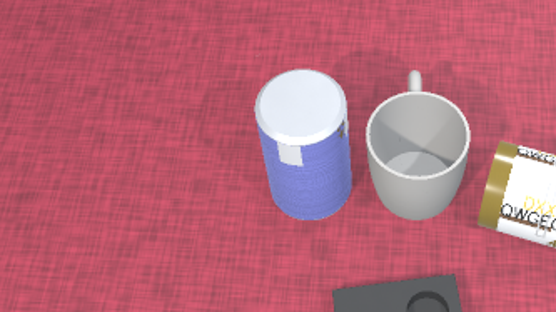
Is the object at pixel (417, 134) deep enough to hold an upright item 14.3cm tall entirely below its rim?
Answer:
nope
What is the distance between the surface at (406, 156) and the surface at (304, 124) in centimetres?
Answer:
14.7cm
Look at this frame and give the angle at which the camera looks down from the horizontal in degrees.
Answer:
58°
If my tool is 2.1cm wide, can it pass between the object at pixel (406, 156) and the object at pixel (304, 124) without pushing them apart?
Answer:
nope
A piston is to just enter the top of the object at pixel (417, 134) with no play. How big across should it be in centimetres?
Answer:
7.3cm
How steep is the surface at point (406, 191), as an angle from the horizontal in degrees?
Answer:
88°
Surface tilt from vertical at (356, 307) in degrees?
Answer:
90°
